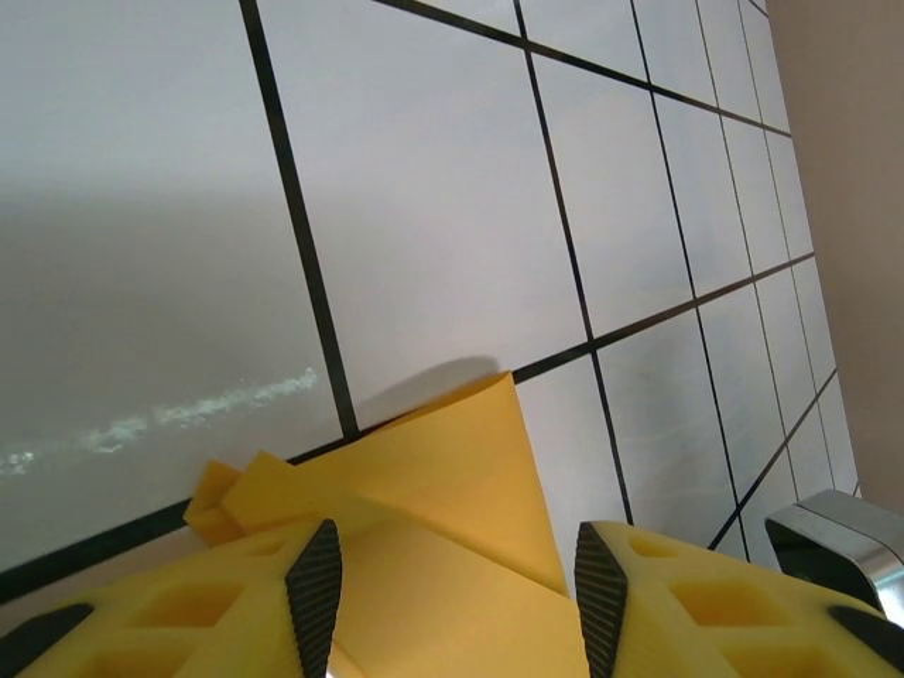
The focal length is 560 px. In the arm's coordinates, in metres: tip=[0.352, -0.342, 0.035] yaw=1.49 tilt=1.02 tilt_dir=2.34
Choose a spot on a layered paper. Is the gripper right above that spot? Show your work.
Layered paper: pixel (452, 482)
Where the gripper would land: (368, 535)
Offset right in the image ~ 0.022 m
Offset up in the image ~ 0.010 m
Image right, in the arm's axes = (cos(yaw), sin(yaw)) = (cos(1.49), sin(1.49)) = (0.081, 0.997)
Image up, in the arm's axes = (-sin(yaw), cos(yaw)) = (-0.997, 0.081)
Move = offset right * image right + offset up * image up = 0.022 * (0.081, 0.997) + 0.010 * (-0.997, 0.081) = (-0.008, 0.023) m
Target = tip + move = (0.352, -0.342) + (-0.008, 0.023) = (0.344, -0.319) m
Distance to move = sqrt((-0.008)**2 + 0.023**2) = 0.024 m
Lined up (within 0.02 m)? 0.024 >= 0.02, so no
